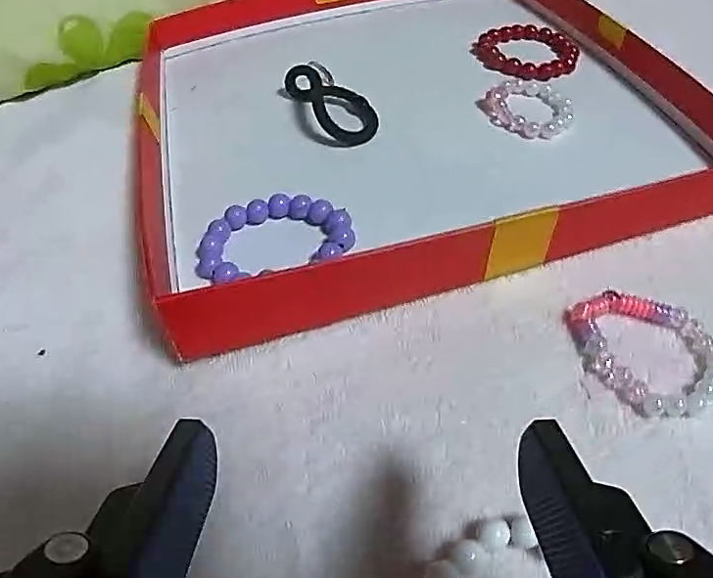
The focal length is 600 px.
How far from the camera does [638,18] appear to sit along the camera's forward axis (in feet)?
1.276

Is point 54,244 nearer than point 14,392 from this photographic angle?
No

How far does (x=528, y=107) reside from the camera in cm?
28.8

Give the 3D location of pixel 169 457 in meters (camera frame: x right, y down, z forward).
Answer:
(-0.034, 0.031, 0.103)

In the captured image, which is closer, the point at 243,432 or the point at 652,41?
the point at 243,432

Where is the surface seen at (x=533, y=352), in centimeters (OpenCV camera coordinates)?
(6.0, 2.2, 19.6)

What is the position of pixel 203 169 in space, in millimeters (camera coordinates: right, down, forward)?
(-72, -56, 273)

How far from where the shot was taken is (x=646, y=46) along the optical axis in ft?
0.930

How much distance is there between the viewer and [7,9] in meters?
0.330

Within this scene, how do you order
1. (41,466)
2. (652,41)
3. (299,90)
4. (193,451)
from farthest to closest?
(652,41) → (299,90) → (41,466) → (193,451)

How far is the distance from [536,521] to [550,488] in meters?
0.012

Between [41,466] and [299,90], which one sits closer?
[41,466]

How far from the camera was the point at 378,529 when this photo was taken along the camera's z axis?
16.2 cm

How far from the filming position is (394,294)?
0.207 m

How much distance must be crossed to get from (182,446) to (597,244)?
0.177 m

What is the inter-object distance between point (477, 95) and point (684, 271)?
14.4 cm

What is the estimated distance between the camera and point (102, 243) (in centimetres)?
25.4

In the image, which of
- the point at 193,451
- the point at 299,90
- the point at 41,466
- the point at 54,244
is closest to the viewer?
the point at 193,451

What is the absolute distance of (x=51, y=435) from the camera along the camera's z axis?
0.618 feet

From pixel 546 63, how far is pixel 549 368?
0.632 ft

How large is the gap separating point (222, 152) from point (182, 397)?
13.4 centimetres

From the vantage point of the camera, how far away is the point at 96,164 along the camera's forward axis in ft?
0.973

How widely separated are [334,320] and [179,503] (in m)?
0.119
